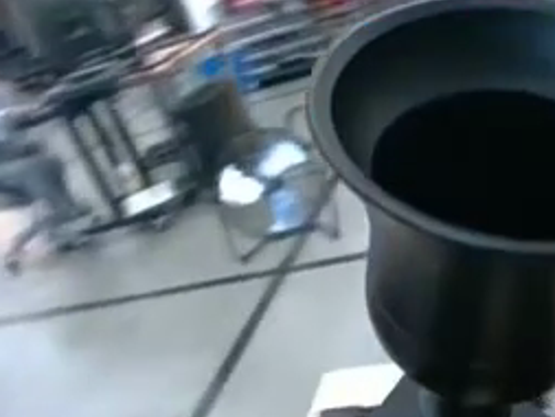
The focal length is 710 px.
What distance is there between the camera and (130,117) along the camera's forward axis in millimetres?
4016

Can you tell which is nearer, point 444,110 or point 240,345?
point 444,110

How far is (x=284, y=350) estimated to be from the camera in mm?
2721

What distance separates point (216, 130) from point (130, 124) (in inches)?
23.87

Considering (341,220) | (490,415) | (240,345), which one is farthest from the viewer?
(341,220)

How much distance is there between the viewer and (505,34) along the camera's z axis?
0.084 metres

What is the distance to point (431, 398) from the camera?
3.43 inches

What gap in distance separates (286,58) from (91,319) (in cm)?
187.0

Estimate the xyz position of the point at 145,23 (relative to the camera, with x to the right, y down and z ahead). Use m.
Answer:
(-0.766, -1.102, 4.582)

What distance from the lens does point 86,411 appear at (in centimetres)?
273.9

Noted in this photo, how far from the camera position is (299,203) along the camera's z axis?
342.4cm

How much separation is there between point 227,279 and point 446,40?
3.306 m

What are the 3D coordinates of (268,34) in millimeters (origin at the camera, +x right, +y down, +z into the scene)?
(-31, -1000, 4294)

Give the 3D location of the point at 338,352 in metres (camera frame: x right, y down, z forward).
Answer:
(0.229, 0.532, 2.589)

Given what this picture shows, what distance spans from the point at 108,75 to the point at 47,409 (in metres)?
1.850

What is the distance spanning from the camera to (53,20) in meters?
4.511

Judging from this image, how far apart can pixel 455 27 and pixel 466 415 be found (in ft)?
0.150

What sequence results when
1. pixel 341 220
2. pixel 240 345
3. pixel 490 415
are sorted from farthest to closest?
pixel 341 220
pixel 240 345
pixel 490 415

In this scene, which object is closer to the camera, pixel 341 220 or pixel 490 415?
pixel 490 415

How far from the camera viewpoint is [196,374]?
2.711 meters

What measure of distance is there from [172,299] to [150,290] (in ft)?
0.565

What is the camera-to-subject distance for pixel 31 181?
4.127m
